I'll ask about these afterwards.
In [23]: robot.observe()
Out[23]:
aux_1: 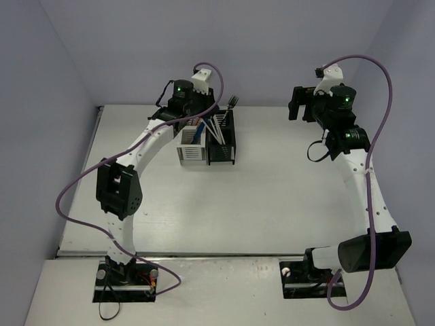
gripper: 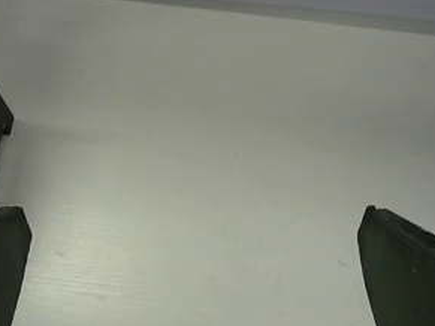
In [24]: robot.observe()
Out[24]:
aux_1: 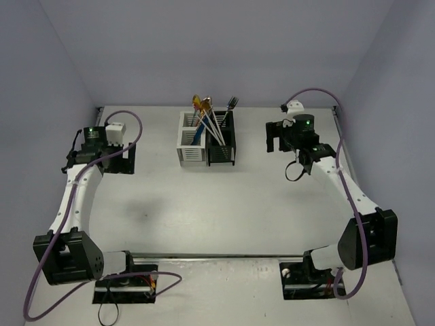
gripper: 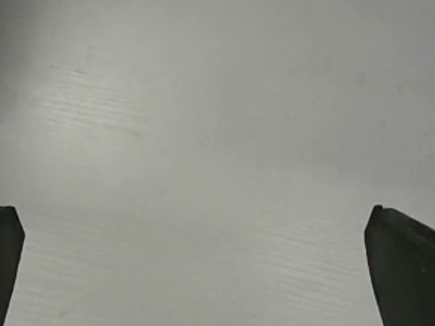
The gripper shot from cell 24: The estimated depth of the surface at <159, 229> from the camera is 33.9 cm.
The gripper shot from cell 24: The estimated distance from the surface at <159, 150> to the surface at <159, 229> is 4.6 cm.
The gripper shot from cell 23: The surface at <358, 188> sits 52.3 cm from the camera.
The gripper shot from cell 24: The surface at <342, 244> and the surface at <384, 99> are 9.0 cm apart.
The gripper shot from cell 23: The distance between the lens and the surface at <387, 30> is 58.8 cm.
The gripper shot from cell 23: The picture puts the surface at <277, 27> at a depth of 58.7 cm.
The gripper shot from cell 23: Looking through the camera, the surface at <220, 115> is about 54.7 cm away.
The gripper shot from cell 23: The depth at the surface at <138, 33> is 58.0 cm.
